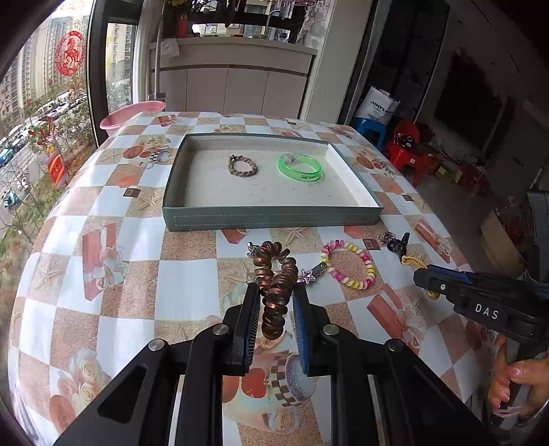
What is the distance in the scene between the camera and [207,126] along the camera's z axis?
44.4 cm

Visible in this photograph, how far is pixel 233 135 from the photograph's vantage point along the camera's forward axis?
358mm

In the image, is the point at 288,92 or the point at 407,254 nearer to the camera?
the point at 407,254

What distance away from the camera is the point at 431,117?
1878 millimetres

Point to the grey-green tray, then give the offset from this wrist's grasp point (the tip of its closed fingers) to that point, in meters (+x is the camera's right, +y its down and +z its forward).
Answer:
[271,219], offset (-0.006, -0.053, 0.118)

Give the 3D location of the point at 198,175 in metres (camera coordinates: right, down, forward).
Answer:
(-0.120, -0.091, 0.301)

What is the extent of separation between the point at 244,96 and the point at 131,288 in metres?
1.544

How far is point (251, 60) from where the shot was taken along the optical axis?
1076mm

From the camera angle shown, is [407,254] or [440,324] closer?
[440,324]

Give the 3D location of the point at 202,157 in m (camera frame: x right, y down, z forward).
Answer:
(-0.130, -0.137, 0.340)

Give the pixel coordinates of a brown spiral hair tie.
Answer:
(276,274)

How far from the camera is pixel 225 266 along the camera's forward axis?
0.691ft

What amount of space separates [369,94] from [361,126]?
300mm

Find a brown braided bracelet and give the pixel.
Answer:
[243, 165]

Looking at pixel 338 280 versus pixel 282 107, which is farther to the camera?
pixel 282 107

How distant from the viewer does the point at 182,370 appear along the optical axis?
0.201ft

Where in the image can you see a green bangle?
(299, 166)

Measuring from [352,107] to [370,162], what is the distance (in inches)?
48.98

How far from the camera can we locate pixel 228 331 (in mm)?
75

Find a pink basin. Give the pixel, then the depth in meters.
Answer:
(132, 113), 0.882 meters

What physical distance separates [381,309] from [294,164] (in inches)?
10.97

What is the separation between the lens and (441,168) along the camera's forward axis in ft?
6.846
